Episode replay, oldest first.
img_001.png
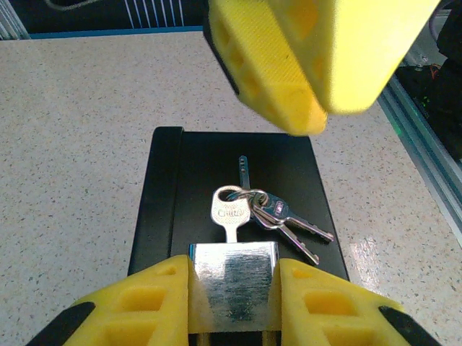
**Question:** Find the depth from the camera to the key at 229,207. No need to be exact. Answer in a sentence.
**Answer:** The depth is 0.10 m.

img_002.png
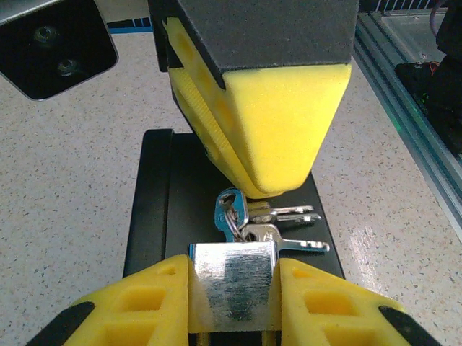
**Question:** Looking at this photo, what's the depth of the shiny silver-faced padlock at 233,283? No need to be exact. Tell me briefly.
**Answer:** Maybe 0.08 m.

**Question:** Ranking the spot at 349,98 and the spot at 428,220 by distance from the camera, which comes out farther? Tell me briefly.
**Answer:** The spot at 349,98.

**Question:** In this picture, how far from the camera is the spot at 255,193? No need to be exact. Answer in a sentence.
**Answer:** I'd say 0.10 m.

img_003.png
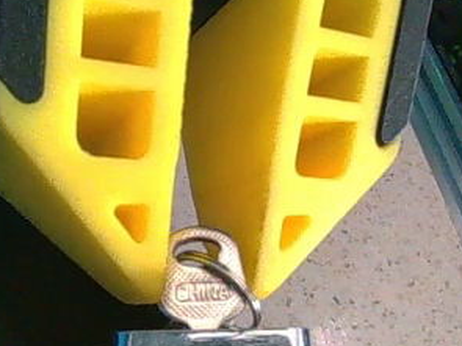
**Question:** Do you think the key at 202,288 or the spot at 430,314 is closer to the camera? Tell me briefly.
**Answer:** The key at 202,288, I think.

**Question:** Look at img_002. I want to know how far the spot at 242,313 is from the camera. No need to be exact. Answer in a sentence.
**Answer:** The camera is 0.08 m from the spot at 242,313.

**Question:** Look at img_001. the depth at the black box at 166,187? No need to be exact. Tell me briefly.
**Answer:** Approximately 0.13 m.

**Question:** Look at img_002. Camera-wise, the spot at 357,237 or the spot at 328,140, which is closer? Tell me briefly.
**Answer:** Going with the spot at 357,237.

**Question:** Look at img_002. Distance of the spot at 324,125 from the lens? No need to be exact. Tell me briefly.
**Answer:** Somewhere near 0.08 m.

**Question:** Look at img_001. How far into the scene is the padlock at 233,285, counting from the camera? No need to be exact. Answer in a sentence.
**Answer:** I'd say 0.08 m.

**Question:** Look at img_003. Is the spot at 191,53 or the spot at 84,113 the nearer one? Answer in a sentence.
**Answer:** The closer one is the spot at 84,113.

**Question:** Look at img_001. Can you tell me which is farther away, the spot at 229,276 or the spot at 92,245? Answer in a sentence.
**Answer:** I think the spot at 92,245.

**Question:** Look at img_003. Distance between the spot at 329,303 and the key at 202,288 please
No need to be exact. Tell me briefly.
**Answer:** Approximately 0.26 m.

